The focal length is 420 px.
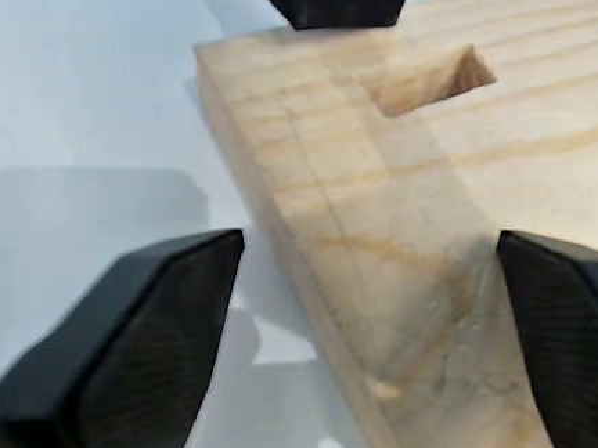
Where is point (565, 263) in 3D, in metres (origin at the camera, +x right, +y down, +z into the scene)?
(0.045, 0.007, 0.066)

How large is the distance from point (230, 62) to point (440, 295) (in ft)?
0.274

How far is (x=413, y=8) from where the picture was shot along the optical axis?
0.438ft

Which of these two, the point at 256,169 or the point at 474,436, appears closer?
the point at 474,436

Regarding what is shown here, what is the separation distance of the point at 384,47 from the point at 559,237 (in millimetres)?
76

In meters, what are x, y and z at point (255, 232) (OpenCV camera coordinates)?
(-0.013, 0.003, 0.129)

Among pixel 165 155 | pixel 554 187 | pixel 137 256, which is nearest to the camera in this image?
pixel 137 256

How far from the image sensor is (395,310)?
9.1 cm

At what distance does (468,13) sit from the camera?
133 millimetres

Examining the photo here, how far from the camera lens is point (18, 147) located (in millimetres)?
134

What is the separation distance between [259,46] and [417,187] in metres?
0.061

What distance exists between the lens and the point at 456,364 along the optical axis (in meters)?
0.086

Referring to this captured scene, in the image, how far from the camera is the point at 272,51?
12.3 cm

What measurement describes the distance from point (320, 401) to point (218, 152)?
81 mm

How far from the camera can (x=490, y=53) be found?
125 mm

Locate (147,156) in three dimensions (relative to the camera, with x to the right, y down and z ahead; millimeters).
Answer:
(-45, -20, 136)

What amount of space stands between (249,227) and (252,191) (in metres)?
0.017

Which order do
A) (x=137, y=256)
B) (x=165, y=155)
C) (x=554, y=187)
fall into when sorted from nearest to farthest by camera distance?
(x=137, y=256) < (x=554, y=187) < (x=165, y=155)

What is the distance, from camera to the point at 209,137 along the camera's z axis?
0.141 m

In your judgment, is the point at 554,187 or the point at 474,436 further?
the point at 554,187

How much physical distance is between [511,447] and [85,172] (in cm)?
13.1

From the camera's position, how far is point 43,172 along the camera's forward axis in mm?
131
